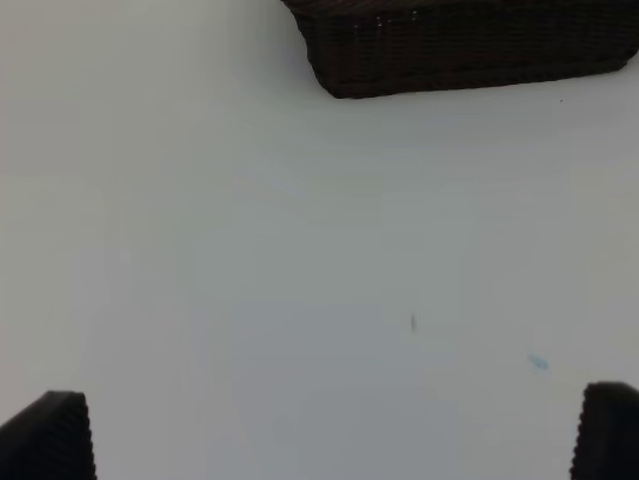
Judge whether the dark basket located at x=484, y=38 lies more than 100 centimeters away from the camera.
no
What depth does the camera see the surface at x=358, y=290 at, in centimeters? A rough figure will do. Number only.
42
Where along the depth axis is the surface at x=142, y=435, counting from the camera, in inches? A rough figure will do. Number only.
14
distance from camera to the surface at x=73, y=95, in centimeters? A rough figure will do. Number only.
52
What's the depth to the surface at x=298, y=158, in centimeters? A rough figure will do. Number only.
49
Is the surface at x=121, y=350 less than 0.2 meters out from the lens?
no
